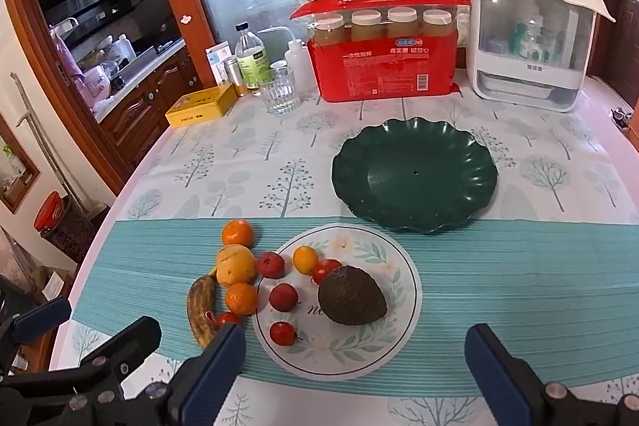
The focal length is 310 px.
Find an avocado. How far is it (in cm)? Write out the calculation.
Pixel: (351, 296)
Endpoints: (336, 269), (364, 324)
Apparent span = √((364 − 336)² + (324 − 269)²) = 62 px
Actual span ≈ 6.4 cm
Depth = focal length × actual span / apparent span = 310 × 6.4 / 62 = 32.0 cm
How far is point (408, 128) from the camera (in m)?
0.49
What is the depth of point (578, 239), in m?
0.35
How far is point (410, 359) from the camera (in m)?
0.30
